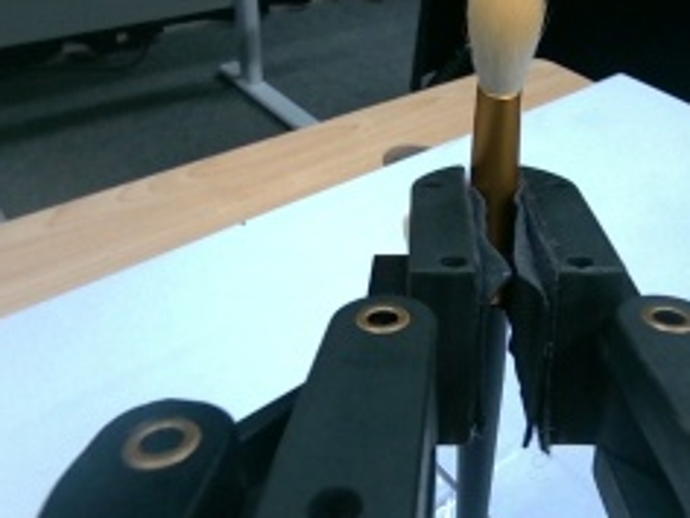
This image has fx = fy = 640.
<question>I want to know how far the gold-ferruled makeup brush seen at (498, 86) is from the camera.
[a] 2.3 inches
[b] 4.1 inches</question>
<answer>[b] 4.1 inches</answer>
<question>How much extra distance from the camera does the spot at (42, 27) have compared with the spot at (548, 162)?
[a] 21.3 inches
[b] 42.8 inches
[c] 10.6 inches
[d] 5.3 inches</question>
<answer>[b] 42.8 inches</answer>
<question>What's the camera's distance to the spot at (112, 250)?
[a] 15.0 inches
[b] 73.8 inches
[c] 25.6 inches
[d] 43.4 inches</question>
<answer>[a] 15.0 inches</answer>
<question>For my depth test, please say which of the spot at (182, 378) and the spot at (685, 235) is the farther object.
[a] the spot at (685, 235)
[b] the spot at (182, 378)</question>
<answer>[a] the spot at (685, 235)</answer>
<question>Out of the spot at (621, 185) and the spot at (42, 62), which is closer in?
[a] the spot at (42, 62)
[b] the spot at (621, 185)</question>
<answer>[b] the spot at (621, 185)</answer>
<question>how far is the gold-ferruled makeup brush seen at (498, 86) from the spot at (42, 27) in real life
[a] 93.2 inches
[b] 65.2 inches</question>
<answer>[b] 65.2 inches</answer>
